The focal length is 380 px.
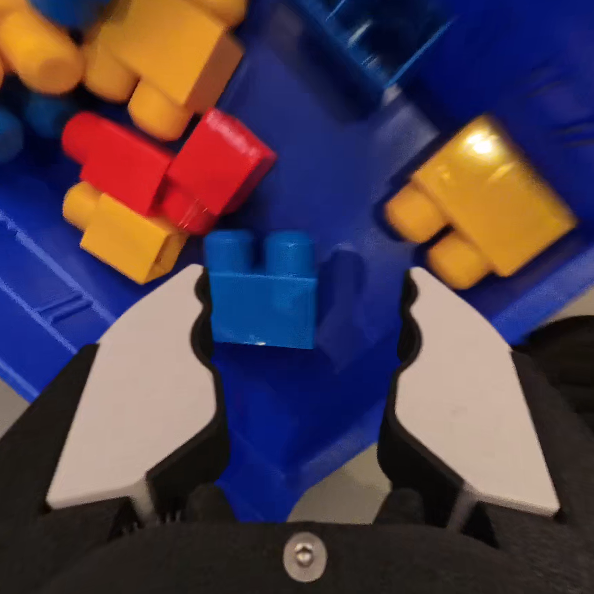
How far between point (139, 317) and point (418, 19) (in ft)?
0.483

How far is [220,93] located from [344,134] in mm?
67

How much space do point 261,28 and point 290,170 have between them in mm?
69

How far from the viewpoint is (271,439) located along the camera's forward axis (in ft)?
0.689

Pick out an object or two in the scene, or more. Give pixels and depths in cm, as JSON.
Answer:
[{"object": "blue block", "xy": [263, 294], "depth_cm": 18.9}]

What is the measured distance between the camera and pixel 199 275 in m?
0.117

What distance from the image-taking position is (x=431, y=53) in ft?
0.499

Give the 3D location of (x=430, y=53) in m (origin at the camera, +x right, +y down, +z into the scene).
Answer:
(0.055, -0.101, 0.152)

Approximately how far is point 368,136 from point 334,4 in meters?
0.060

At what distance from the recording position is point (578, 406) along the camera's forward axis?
19.9cm

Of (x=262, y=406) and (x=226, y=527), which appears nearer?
(x=226, y=527)

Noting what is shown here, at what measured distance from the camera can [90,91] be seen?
0.671 ft

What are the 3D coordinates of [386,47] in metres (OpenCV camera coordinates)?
(0.041, -0.114, 0.169)

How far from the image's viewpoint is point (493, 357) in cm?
8.7

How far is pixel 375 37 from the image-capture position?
0.544ft

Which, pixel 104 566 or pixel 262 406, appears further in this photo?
pixel 262 406

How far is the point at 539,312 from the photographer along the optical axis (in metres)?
0.157
